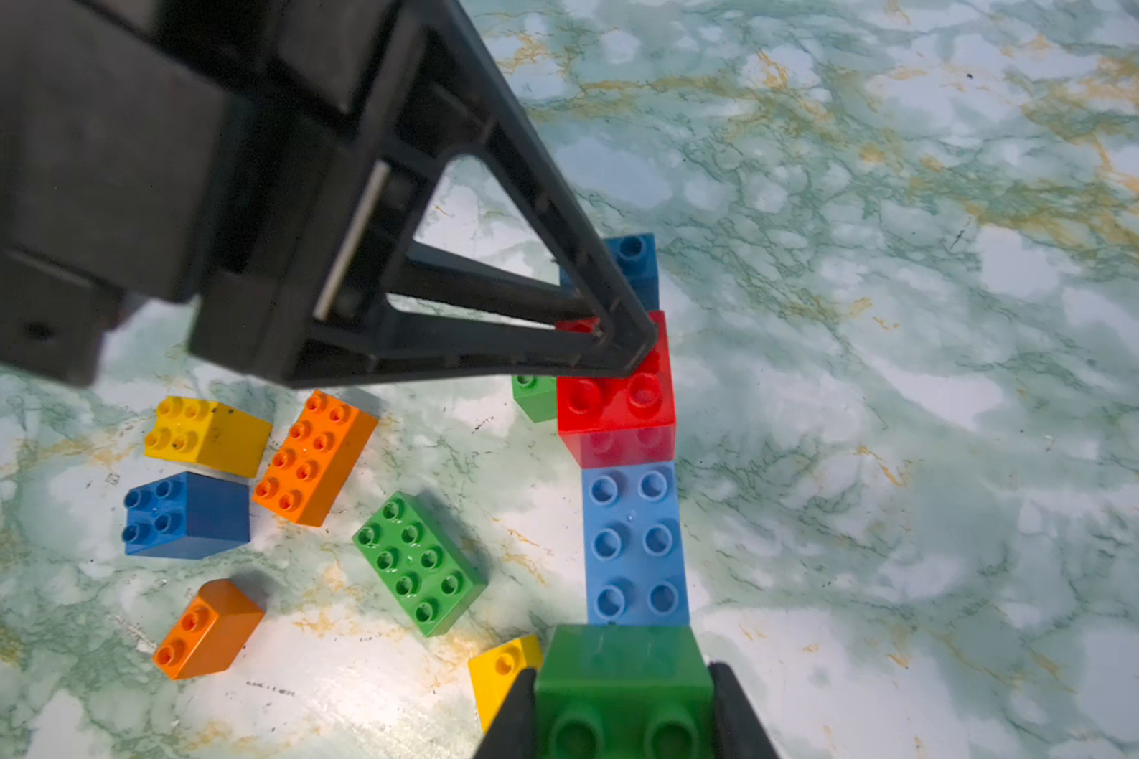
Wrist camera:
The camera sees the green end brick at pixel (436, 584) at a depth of 9 in.
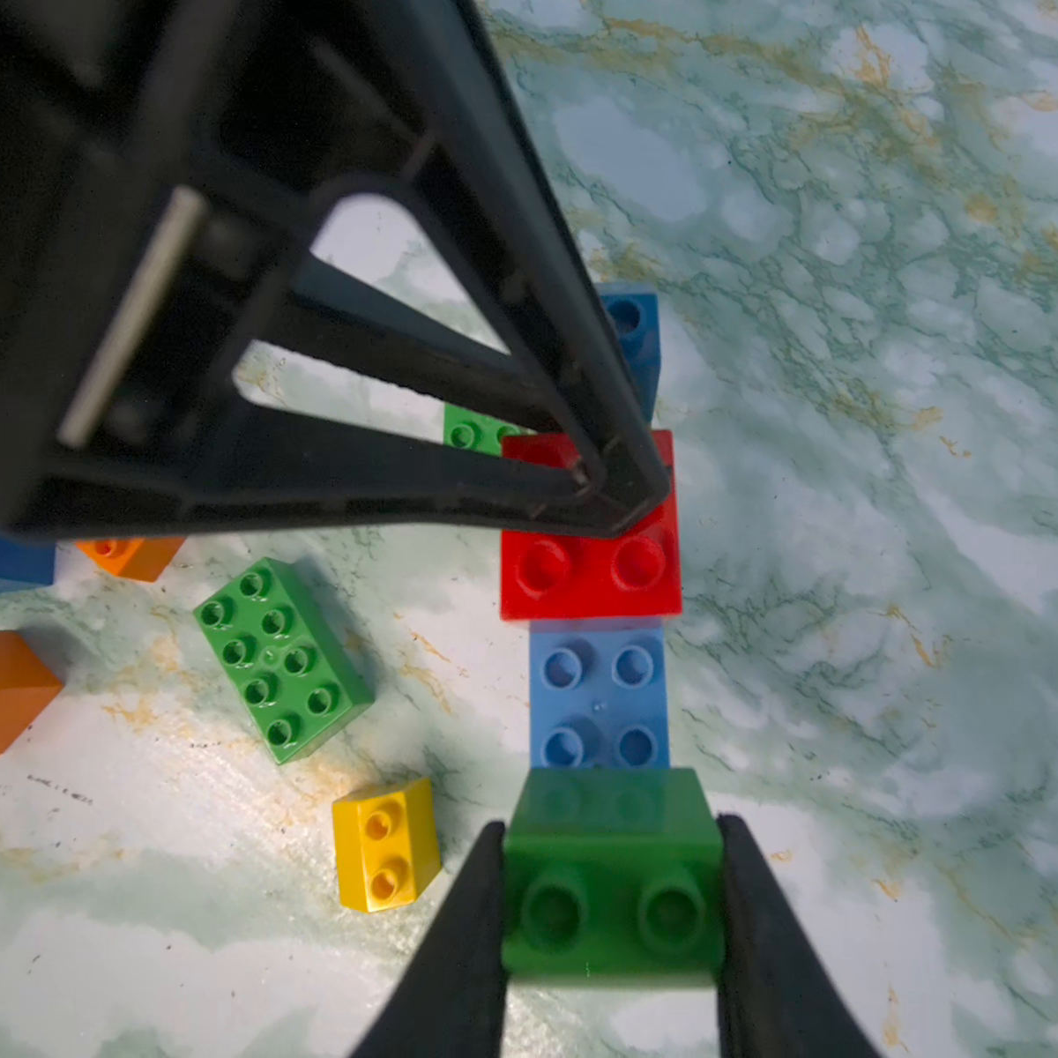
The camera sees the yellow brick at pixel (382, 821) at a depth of 7 in.
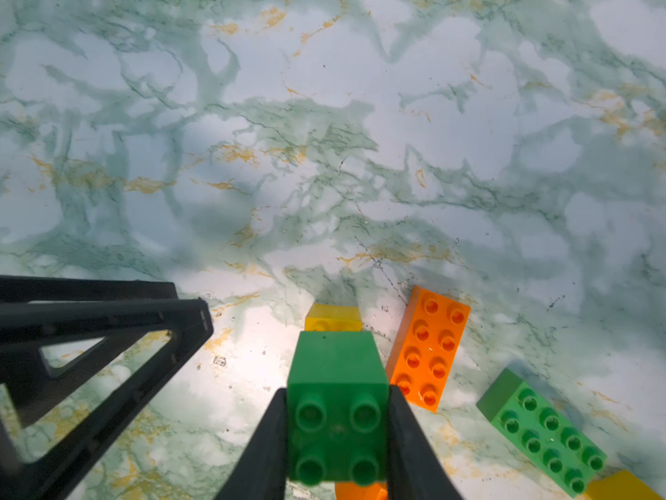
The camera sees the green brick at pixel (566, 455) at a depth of 7 in.
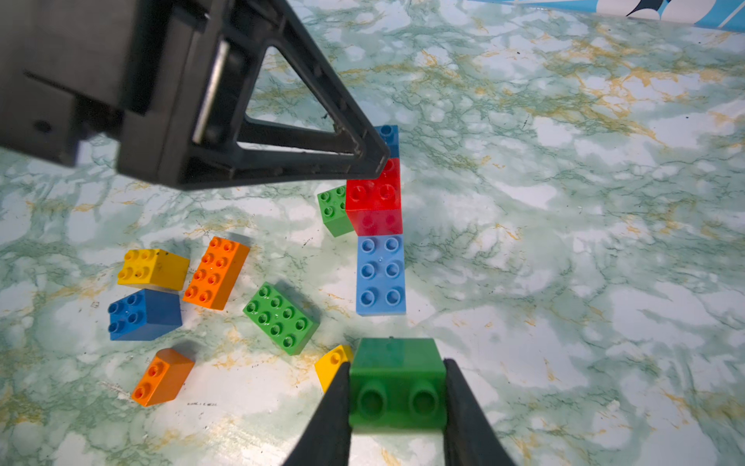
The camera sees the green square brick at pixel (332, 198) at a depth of 10 in.
